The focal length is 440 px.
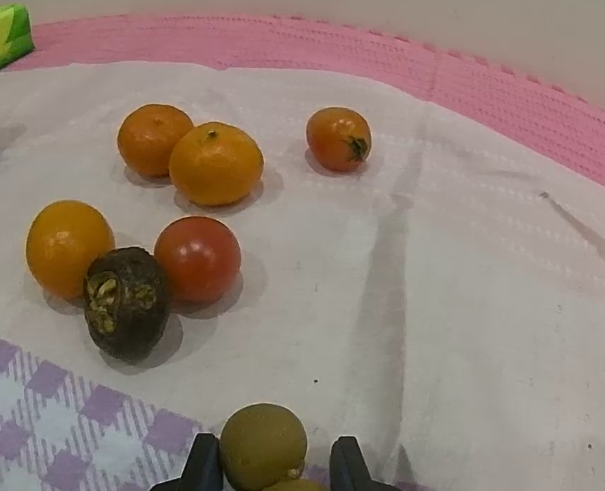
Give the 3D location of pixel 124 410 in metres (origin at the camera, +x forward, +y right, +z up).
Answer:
(0.123, -0.057, -0.051)

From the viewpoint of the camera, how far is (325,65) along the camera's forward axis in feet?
1.04

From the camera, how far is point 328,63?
1.061 ft

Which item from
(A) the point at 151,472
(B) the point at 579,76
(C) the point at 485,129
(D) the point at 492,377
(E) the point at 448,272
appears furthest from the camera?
(B) the point at 579,76

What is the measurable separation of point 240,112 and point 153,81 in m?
0.09

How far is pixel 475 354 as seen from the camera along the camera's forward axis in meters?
0.14

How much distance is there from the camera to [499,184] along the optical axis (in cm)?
21.5

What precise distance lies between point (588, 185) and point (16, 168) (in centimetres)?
35.7

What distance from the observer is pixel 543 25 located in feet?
1.07

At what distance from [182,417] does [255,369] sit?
0.094 feet

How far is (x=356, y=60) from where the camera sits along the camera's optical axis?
33.9cm

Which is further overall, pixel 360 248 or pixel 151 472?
pixel 360 248

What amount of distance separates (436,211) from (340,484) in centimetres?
13.6

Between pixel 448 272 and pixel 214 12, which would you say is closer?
pixel 448 272

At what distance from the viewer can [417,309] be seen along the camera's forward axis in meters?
0.15

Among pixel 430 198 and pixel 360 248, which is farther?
pixel 430 198

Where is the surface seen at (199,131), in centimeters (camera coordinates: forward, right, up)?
(18.2, -4.3, 5.0)

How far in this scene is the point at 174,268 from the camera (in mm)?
139

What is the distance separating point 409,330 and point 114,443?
105 millimetres

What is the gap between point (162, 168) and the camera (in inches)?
7.79

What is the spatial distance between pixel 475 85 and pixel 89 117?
28.8 centimetres

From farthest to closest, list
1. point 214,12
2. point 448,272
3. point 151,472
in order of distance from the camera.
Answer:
1. point 214,12
2. point 448,272
3. point 151,472

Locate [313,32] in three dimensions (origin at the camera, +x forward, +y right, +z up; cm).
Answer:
(37.5, 1.3, 20.2)
